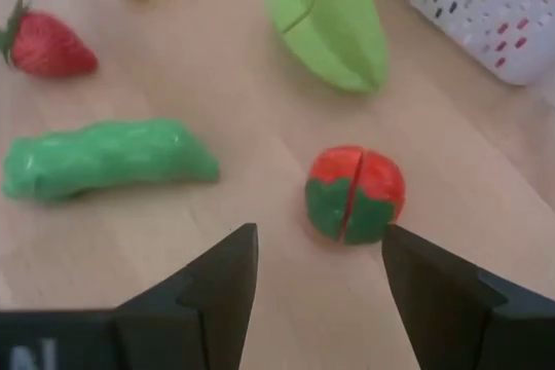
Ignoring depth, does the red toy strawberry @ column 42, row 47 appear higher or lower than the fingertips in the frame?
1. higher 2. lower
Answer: 1. higher
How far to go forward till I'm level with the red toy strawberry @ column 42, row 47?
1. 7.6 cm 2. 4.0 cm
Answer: 1. 7.6 cm
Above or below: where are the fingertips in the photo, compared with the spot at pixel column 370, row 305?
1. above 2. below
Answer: 1. above
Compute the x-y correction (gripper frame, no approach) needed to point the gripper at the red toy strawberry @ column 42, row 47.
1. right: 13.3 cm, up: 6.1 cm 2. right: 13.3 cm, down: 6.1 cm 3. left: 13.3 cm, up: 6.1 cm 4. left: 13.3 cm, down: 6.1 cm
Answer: 3. left: 13.3 cm, up: 6.1 cm
